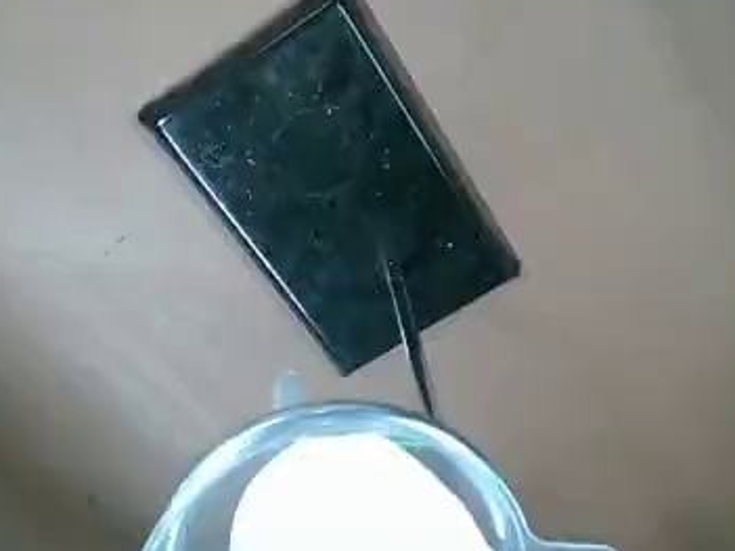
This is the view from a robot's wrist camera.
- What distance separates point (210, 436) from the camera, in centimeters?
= 55
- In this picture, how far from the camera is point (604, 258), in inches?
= 21
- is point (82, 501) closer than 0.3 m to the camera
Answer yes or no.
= No.
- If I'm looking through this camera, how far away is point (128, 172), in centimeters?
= 47
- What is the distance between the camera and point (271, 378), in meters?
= 0.53
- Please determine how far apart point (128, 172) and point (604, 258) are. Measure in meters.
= 0.30
